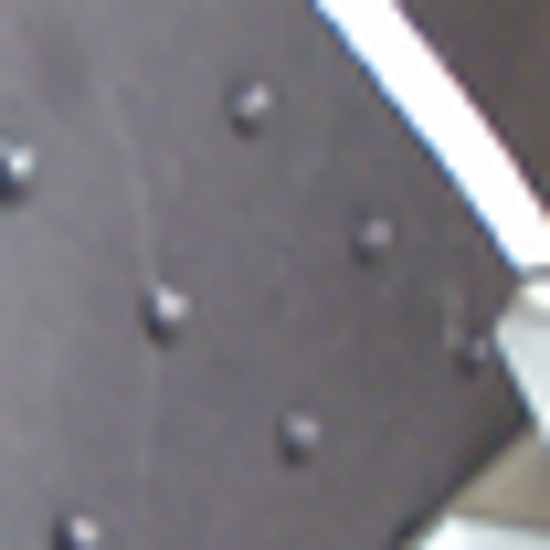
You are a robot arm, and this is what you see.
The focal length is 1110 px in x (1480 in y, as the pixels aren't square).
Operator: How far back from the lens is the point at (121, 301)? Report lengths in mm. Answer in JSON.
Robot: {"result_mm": 137}
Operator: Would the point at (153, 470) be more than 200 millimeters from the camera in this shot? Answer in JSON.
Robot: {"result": false}
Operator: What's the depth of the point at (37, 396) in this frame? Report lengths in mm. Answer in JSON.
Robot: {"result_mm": 130}
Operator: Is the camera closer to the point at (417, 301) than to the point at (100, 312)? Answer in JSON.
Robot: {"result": false}
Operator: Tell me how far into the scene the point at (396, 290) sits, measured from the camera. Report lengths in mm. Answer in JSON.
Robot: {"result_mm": 162}
